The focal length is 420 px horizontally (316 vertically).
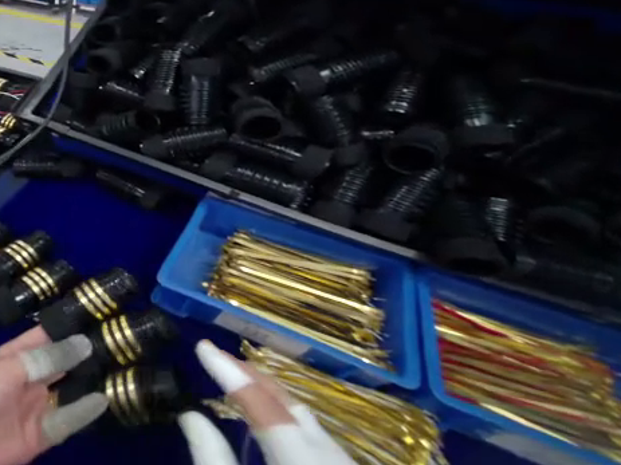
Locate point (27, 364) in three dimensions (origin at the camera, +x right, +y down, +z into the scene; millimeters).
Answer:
(-181, 135, 291)

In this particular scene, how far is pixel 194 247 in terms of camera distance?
1.510ft

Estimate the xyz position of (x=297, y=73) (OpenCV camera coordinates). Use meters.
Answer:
(0.006, -0.188, 0.416)

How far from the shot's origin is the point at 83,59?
0.405 meters

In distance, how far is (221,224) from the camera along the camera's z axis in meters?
0.517

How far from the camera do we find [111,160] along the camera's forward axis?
442 millimetres

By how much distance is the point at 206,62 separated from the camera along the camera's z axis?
16.36 inches

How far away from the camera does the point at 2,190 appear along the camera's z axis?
444 millimetres

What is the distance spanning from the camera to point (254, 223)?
0.530 metres

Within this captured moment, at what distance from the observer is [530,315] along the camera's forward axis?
0.559 metres

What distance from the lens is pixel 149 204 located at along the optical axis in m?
0.495
